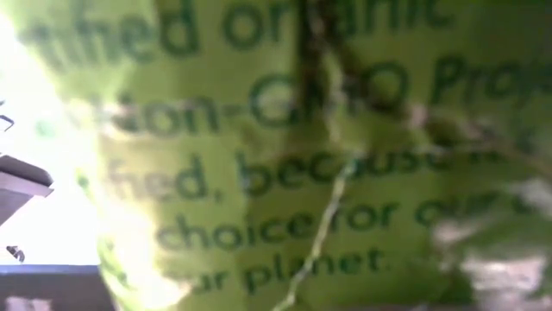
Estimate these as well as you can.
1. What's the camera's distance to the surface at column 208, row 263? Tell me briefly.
1.7 inches from the camera.
